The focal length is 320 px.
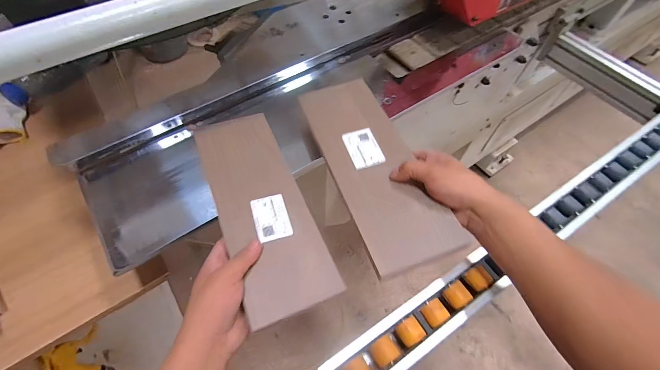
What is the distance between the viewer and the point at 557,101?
1532 mm

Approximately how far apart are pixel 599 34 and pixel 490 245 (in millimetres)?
1372

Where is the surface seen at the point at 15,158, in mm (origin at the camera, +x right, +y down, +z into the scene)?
(-581, -50, 583)

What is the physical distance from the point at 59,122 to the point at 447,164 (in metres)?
0.72

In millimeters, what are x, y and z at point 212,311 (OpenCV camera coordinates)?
(-114, 123, 306)

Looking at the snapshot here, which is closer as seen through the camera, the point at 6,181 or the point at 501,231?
the point at 501,231

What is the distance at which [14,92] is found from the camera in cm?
59.7

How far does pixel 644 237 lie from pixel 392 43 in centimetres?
157.1

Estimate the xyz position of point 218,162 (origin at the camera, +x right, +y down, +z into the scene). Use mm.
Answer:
(-151, -30, 428)

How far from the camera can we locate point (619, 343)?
25.8 cm

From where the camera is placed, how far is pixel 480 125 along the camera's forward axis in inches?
41.54

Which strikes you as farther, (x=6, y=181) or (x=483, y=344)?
(x=483, y=344)

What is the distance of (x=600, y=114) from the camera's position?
1.49 meters

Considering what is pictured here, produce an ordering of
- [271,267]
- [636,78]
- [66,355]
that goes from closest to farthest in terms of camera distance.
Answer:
[271,267]
[66,355]
[636,78]

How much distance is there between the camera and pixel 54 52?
0.31 meters

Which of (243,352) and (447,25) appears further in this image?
(243,352)

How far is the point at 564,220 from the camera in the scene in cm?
43.4

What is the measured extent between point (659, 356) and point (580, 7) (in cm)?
92.4

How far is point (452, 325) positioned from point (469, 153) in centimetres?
108.8

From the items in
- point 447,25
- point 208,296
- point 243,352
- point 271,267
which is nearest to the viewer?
point 208,296

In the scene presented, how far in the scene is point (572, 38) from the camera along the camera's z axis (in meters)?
0.82

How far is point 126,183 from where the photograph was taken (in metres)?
0.52

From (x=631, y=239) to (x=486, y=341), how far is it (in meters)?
0.85
